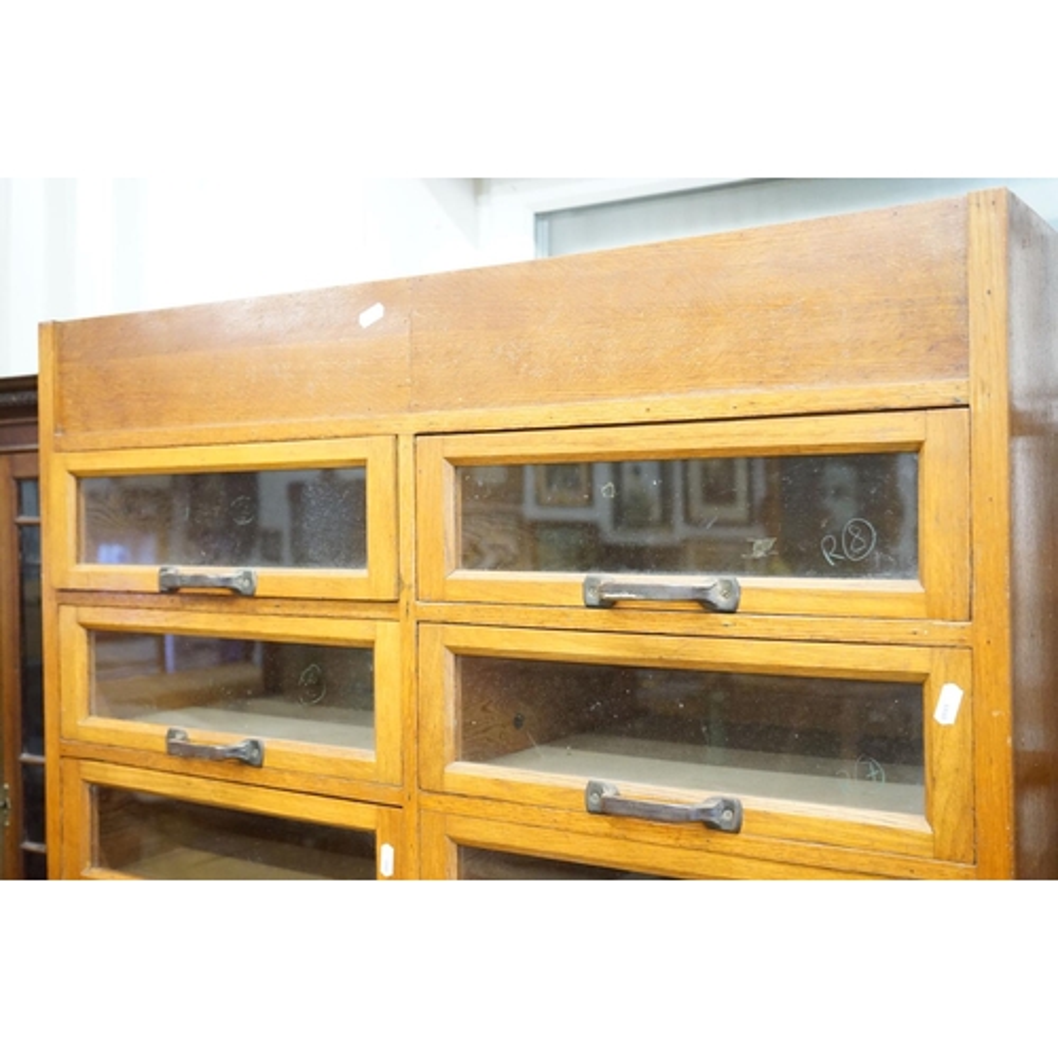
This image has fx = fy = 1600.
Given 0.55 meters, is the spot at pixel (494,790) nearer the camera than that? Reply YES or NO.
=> NO
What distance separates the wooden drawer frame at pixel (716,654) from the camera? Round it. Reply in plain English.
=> From the lens, the wooden drawer frame at pixel (716,654) is about 1.2 meters away.
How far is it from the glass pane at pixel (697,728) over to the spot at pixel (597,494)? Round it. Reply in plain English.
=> From the glass pane at pixel (697,728) to the spot at pixel (597,494) it is 0.2 meters.
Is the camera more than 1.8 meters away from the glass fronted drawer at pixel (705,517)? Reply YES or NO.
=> NO
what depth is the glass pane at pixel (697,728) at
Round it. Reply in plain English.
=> Along the camera's viewing axis, the glass pane at pixel (697,728) is 1.3 meters out.
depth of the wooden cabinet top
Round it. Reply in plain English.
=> Relative to the camera, the wooden cabinet top sits at a depth of 1.3 meters.
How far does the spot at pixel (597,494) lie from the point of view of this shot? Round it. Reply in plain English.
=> The camera depth at the spot at pixel (597,494) is 1.3 meters.
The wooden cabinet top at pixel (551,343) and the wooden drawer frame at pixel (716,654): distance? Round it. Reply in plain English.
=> The distance from the wooden cabinet top at pixel (551,343) to the wooden drawer frame at pixel (716,654) is 0.3 meters.
